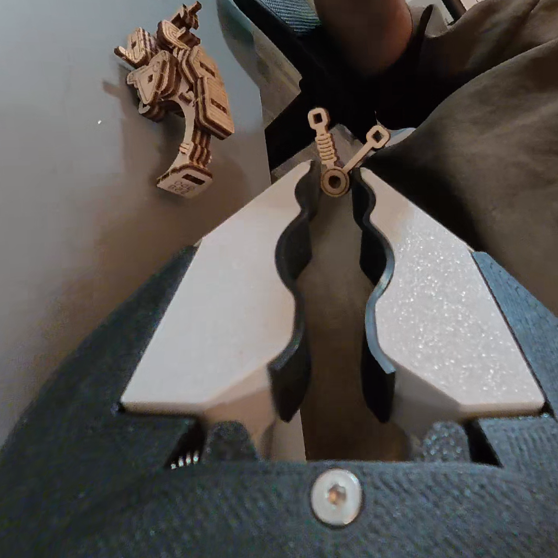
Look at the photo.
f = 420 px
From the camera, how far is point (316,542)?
roughly 5.2 cm

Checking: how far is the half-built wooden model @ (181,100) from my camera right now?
roughly 16.9 cm

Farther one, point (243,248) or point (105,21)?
point (105,21)

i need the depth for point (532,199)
roughly 23.1 cm

